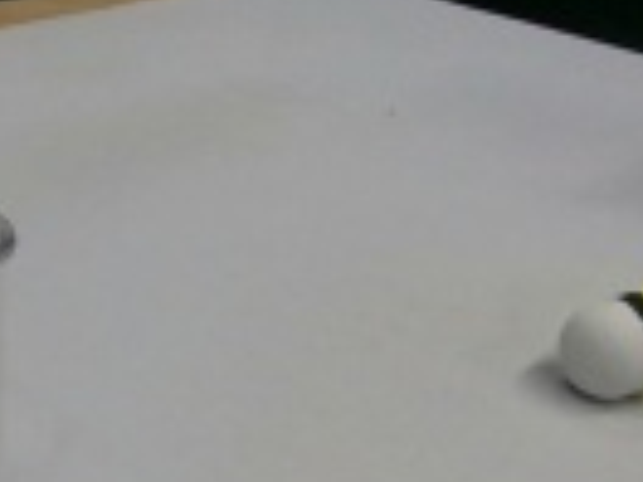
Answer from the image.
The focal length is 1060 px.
### How far is pixel <518, 148> from where the picture was taken? Roughly is fine.
49cm

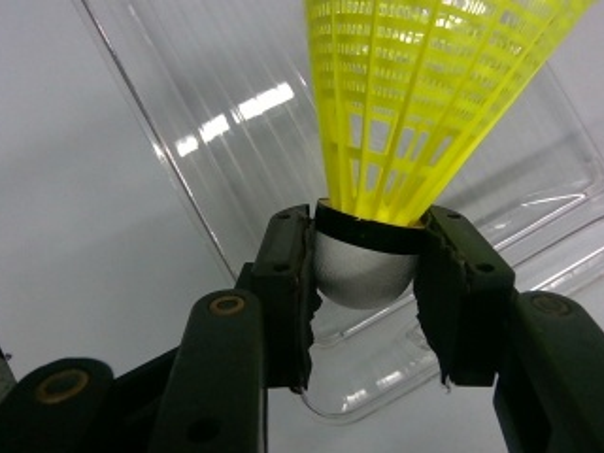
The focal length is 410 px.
### How far is pixel <125, 336> from where the picture was taken? Roughly is fine.
18cm

